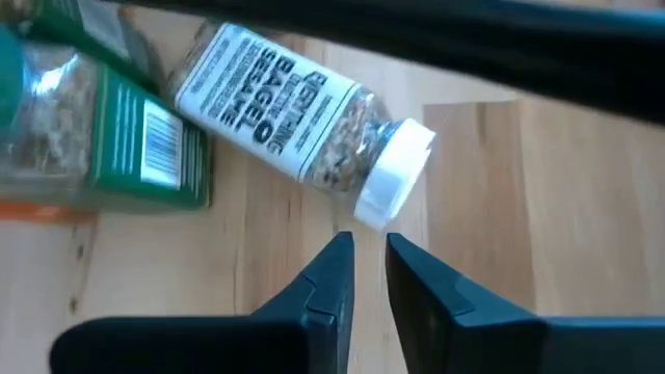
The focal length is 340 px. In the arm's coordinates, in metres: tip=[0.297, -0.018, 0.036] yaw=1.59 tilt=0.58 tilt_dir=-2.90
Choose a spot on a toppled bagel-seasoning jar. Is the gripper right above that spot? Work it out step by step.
Toppled bagel-seasoning jar: at (301, 135)
Where the gripper would land: (374, 249)
Offset right in the picture ~ -0.025 m
Offset up in the picture ~ 0.042 m
Picture right, in the arm's axes = (cos(yaw), sin(yaw)) = (cos(1.59), sin(1.59)) = (-0.019, 1.000)
Picture up, in the arm's axes = (-sin(yaw), cos(yaw)) = (-1.000, -0.019)
Move = offset right * picture right + offset up * picture up = -0.025 * (-0.019, 1.000) + 0.042 * (-1.000, -0.019) = (-0.042, -0.026) m
Goal = tip + move = (0.297, -0.018) + (-0.042, -0.026) = (0.255, -0.044) m
Distance to move = sqrt((-0.042)**2 + (-0.026)**2) = 0.049 m
Lined up (within 0.02 m)? 0.049 >= 0.02, so no
